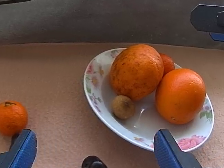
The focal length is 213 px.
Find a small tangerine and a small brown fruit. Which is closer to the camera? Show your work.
Small tangerine: pixel (10, 117), depth ~ 18.8 cm
Small brown fruit: pixel (123, 107), depth ~ 23.3 cm
Depths: 18.8 < 23.3
Closer: small tangerine
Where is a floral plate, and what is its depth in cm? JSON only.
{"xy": [145, 129], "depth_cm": 24.2}
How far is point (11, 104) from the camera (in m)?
0.20
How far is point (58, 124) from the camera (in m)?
0.23
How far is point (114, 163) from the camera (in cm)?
20.6
